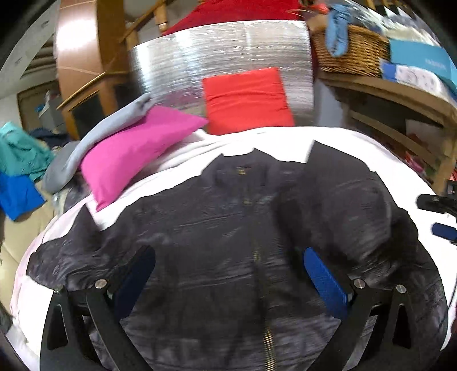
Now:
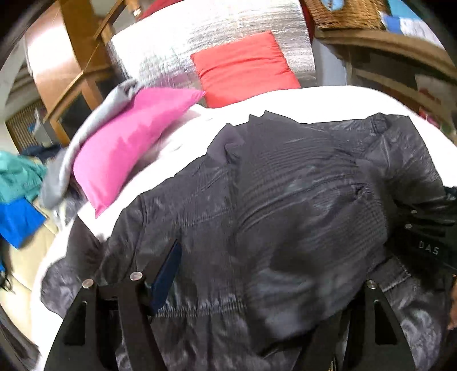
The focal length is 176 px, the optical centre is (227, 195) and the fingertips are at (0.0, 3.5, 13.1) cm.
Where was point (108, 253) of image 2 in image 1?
[110, 238]
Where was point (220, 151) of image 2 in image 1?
[211, 174]
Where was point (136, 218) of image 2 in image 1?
[136, 215]
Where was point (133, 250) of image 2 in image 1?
[132, 239]
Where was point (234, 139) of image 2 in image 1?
[224, 167]
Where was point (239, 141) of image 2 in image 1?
[227, 169]
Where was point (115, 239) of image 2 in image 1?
[117, 228]
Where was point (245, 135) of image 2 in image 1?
[233, 165]
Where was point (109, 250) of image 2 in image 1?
[111, 236]
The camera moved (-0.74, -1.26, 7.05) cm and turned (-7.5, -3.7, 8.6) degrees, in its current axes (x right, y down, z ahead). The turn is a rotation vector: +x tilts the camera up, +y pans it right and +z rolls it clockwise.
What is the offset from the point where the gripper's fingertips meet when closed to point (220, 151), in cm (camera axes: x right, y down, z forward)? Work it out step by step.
Match in image 1: (211, 174)
Lens distortion: small
With the camera's turn undone = (211, 174) rotated by (7.5, 3.7, -8.6) degrees = (217, 152)
Disparity in x = 217 - 220 = -3 px, too small to triangulate
Depth by eye ≈ 28.1 cm
Right of the camera ≈ -1.1 cm
Down from the camera ≈ -7.3 cm
From the fingertips = (right, down, depth) - fingertips = (-1.1, -7.3, 28.1) - (0.0, 3.5, 13.1) = (-1.1, -10.8, 15.0) cm
Between the fingers? no
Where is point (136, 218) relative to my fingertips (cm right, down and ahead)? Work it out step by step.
Match in image 1: (136, 215)
Lens distortion: too large to triangulate
Depth by eye ≈ 23.4 cm
Right of the camera ≈ -13.6 cm
Down from the camera ≈ 3.4 cm
From the fingertips = (right, down, depth) - fingertips = (-13.6, 3.4, 23.4) - (0.0, 3.5, 13.1) = (-13.6, -0.1, 10.3) cm
Between the fingers? no
